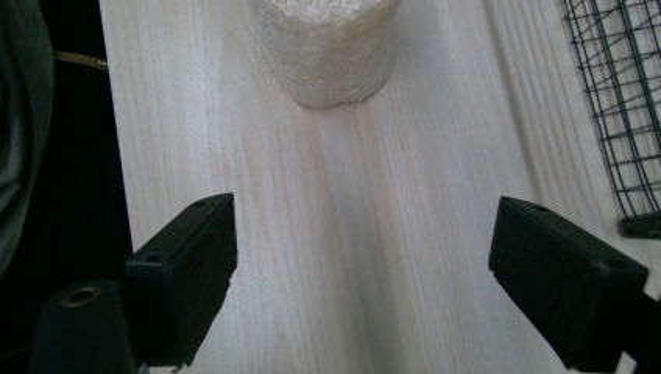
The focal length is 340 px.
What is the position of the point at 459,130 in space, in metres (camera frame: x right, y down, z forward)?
(0.066, -0.029, 0.173)

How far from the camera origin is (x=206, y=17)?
186 millimetres

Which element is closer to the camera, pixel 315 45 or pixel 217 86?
pixel 315 45

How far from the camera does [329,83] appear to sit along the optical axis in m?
0.15

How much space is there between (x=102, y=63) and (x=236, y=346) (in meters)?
0.28

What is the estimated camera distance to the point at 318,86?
0.494 feet

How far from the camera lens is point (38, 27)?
28.1 centimetres

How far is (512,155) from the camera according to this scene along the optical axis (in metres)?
0.17

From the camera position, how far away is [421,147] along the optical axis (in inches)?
6.80

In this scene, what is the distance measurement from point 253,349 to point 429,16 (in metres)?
0.19

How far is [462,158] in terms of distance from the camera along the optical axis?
0.17 meters

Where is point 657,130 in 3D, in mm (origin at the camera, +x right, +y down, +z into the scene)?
(163, -28, 168)

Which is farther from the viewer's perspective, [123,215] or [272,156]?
[123,215]

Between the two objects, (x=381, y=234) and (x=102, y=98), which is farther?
(x=102, y=98)

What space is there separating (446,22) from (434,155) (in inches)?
2.85

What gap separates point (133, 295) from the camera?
63 millimetres

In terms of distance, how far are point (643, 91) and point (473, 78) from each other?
0.09 metres

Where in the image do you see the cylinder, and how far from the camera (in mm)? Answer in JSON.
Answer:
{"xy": [326, 47], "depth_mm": 118}
